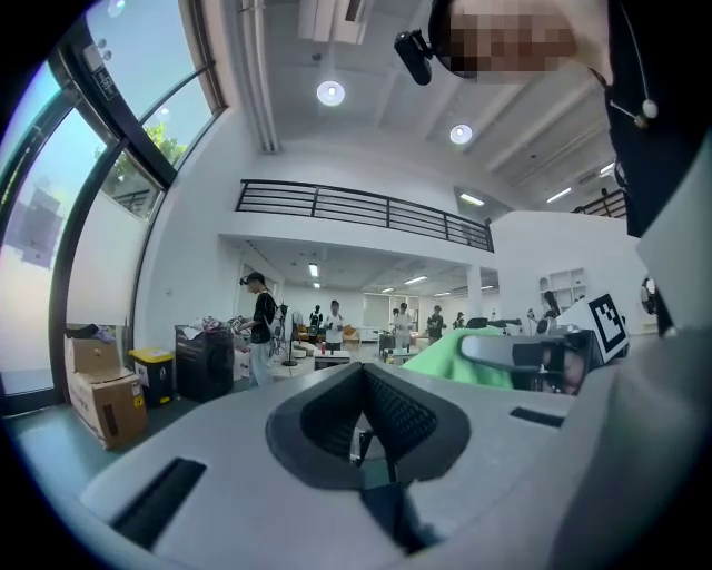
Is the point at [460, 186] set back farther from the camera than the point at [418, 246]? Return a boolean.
true
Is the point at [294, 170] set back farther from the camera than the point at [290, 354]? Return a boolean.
false
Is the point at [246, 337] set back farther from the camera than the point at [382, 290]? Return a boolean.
false
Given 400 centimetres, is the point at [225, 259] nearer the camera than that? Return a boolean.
true
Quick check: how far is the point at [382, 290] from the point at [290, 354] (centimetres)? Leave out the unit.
375
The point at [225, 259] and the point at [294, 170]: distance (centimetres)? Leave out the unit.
227
